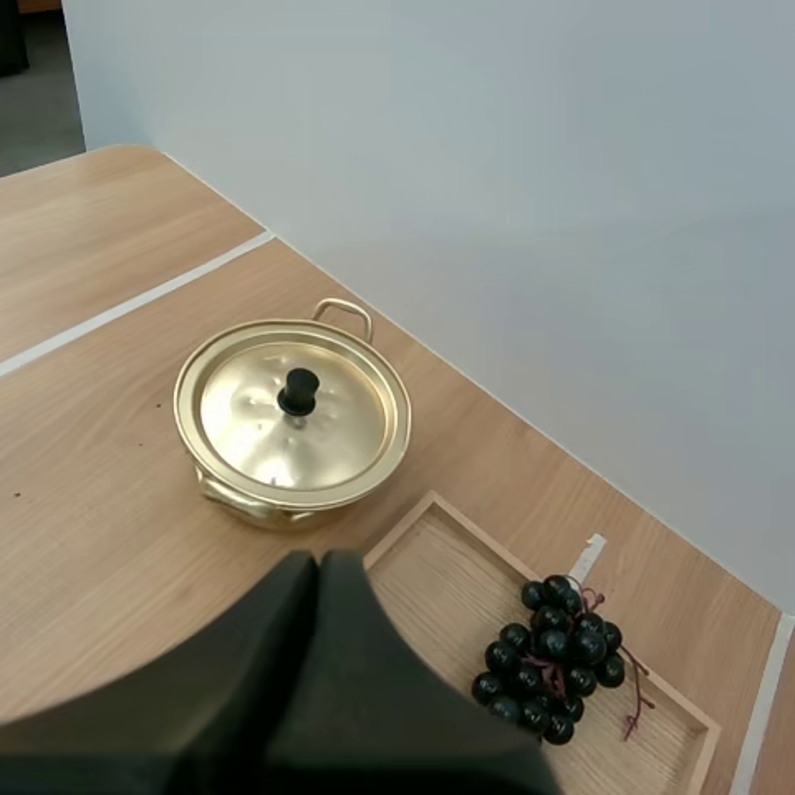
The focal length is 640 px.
The depth of the gold pot is 45.0 cm.
Measured point to point, the wooden tray at [448, 583] and the gold pot at [293, 413] are 16.9 cm apart.
The real width of the gold pot is roughly 16.4 cm.
